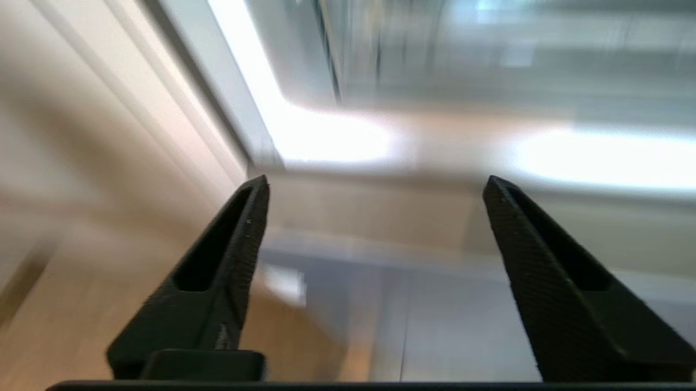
### I want to know how far point 247,118 is from point 100,30. Answer in centimeters.
9.4 cm

### I want to know how far point 673,235 is from point 75,124. Answer in centimeters.
45.8 cm

### I want to know how far point 674,134 is from point 547,129. Answer in centimeters.
6.4 cm

### What depth does the camera see point 26,137 at? Answer in centimeters.
33.7 cm

### Work out how far point 673,235 is from the camera's viewpoint. Answer in centimeters.
21.8 cm

### How far away does point 674,134 sit from the point where this was shot? Answer in centimeters.
18.9 cm

